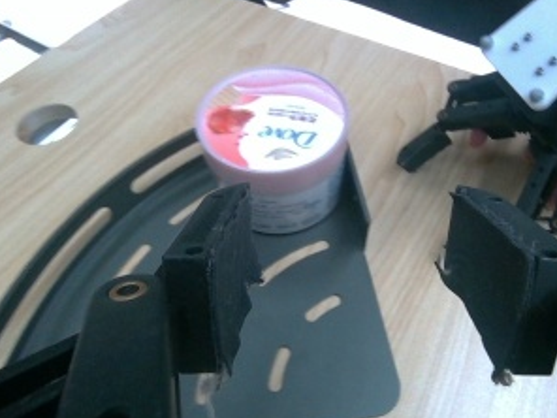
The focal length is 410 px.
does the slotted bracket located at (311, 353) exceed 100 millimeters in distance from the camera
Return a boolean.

true

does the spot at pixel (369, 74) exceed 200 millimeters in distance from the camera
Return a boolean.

true

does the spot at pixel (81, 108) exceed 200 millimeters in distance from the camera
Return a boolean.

true

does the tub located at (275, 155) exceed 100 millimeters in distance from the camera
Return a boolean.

true

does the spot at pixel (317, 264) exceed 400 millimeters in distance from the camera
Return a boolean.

false

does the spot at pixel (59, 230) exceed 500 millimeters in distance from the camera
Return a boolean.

false

